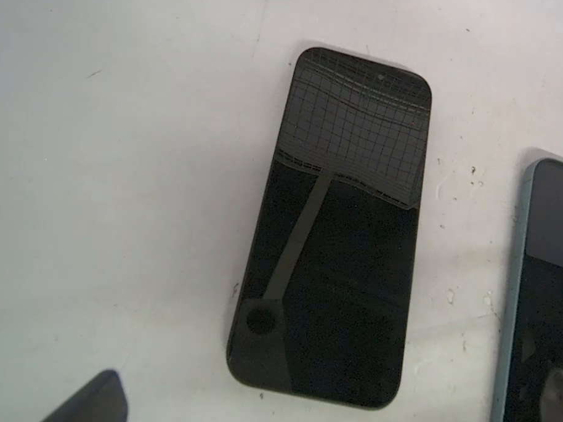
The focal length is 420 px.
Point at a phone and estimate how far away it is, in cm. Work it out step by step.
Pixel: (318, 333)
Edge pixels: (307, 396), (373, 61)
Apparent size = √((373 - 307)² + (396 - 61)²) = 341 px
True size ≈ 14.9 cm
Depth = focal length × true size / apparent size = 420 × 14.9 / 341 = 18.4 cm
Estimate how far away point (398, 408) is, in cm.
17.4
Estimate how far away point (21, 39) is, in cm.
19.5
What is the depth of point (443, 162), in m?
0.217
